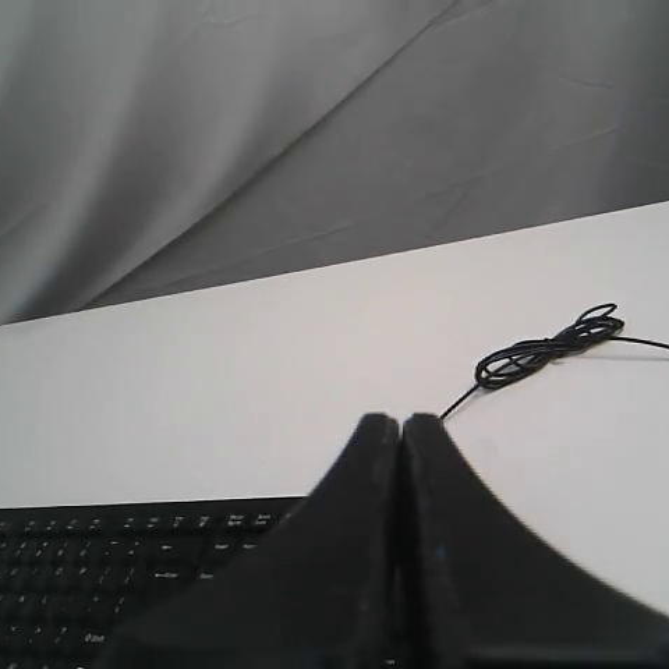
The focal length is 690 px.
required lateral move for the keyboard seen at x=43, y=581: left
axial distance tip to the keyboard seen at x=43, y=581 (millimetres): 237
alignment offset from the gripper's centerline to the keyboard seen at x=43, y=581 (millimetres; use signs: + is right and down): (-209, 229)
